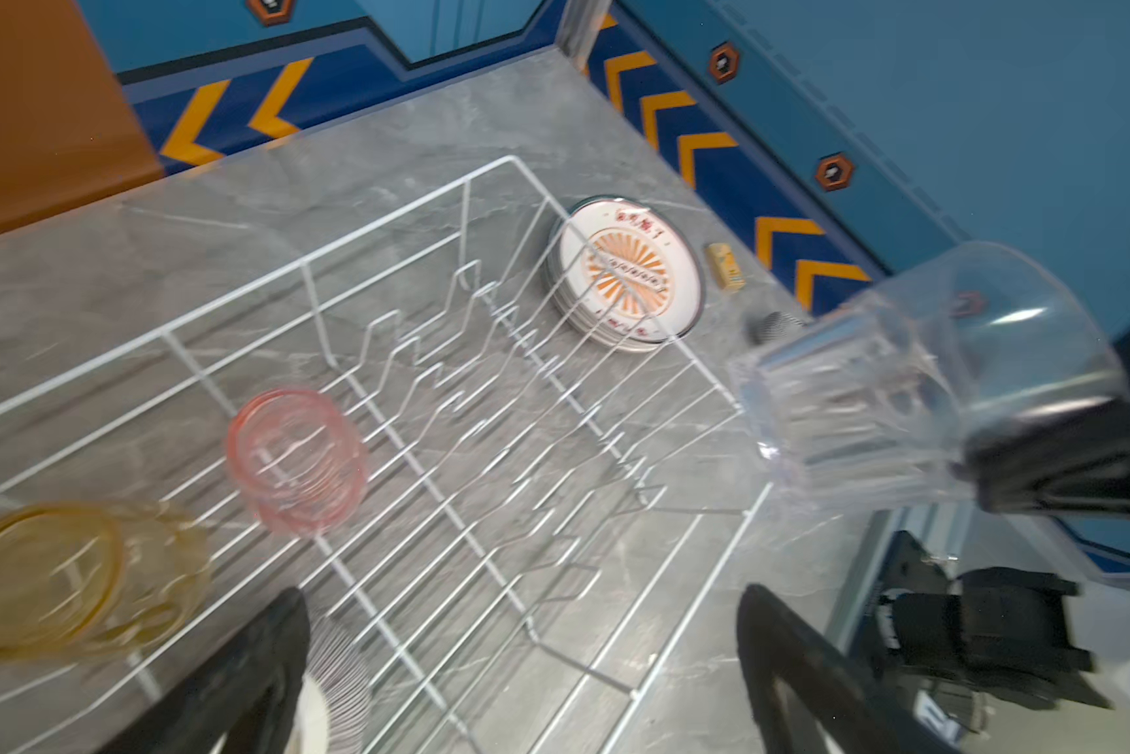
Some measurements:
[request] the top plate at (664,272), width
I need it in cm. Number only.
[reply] 17.3
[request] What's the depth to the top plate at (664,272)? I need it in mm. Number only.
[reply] 507
